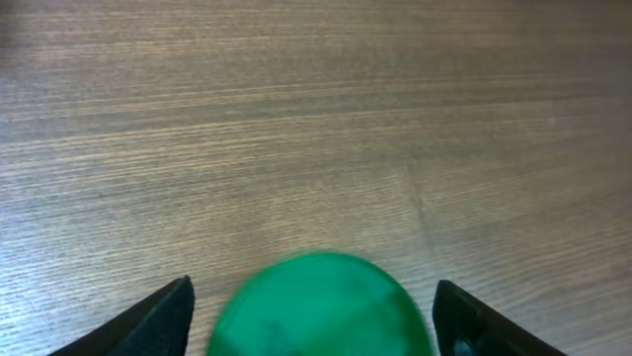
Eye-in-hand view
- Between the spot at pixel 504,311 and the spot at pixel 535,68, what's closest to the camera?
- the spot at pixel 504,311
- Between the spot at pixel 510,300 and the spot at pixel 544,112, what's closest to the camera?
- the spot at pixel 510,300
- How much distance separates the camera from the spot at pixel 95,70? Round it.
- 20cm
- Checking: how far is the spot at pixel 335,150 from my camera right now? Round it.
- 21cm
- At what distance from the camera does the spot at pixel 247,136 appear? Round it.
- 20cm
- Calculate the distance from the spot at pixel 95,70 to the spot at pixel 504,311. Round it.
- 29cm
